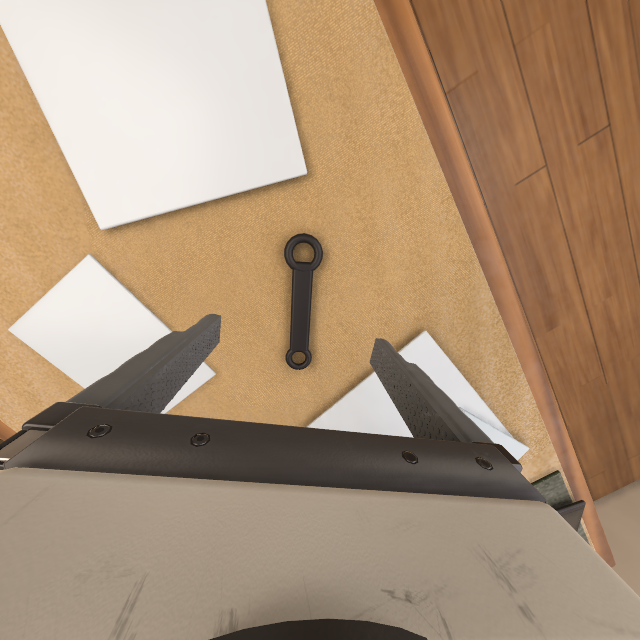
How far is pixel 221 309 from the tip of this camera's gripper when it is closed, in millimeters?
182

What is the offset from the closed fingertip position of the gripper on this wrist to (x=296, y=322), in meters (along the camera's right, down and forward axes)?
(-0.016, -0.013, 0.136)

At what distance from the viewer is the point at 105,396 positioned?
3.40 inches

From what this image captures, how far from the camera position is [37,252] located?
30.2 centimetres

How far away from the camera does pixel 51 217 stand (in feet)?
0.96

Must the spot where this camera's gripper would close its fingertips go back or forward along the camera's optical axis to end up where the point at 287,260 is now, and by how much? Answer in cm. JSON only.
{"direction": "forward", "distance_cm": 11.1}

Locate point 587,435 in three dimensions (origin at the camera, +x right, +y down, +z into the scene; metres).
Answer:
(1.637, 0.707, 1.495)

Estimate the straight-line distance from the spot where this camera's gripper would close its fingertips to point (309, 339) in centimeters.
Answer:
15.7

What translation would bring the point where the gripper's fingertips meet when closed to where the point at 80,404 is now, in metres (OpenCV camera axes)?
(-0.061, 0.011, -0.127)

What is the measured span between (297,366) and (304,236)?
0.18 metres

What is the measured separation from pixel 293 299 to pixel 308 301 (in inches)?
0.81

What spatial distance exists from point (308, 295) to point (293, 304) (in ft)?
0.08

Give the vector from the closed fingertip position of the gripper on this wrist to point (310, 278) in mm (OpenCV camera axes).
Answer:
(5, -72, 120)

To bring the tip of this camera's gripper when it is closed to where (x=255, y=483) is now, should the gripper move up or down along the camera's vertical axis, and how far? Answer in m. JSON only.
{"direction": "down", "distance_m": 0.020}

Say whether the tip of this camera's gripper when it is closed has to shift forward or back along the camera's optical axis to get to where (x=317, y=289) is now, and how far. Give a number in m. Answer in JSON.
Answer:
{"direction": "forward", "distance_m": 0.136}

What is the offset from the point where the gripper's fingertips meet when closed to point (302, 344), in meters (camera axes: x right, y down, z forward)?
(-0.008, 0.018, 0.147)

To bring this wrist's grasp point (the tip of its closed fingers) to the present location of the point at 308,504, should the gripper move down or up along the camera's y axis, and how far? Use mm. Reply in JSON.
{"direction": "down", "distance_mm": 22}

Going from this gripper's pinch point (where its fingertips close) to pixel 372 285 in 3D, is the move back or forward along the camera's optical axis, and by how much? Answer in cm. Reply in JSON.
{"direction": "forward", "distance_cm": 14.0}

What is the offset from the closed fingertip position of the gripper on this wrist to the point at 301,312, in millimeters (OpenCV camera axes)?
(-8, -27, 132)

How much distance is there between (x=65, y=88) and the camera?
256mm
